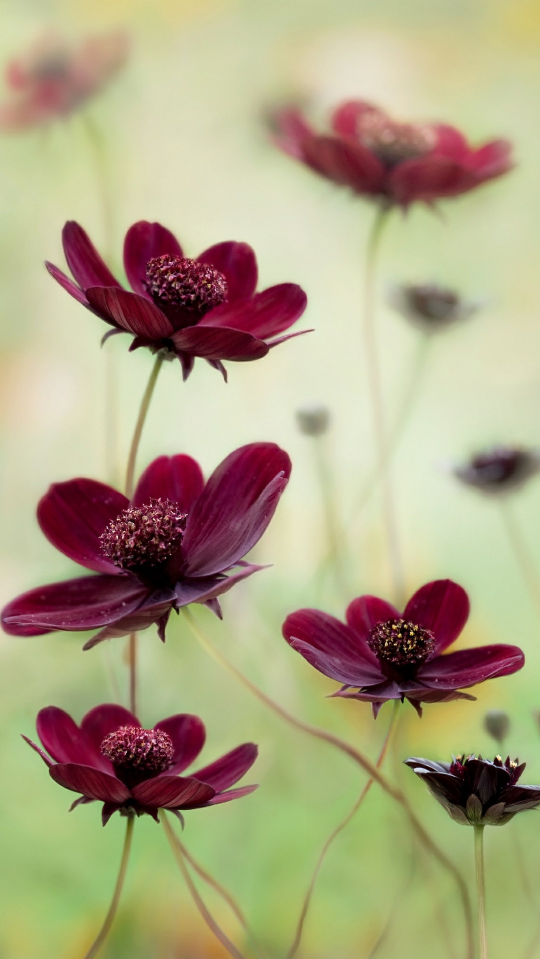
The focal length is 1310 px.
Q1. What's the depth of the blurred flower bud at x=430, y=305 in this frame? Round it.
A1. approx. 0.25 m

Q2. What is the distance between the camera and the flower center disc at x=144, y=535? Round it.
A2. approx. 0.19 m

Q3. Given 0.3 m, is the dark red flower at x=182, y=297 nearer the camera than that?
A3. yep

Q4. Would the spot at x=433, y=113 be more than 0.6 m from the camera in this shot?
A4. nope

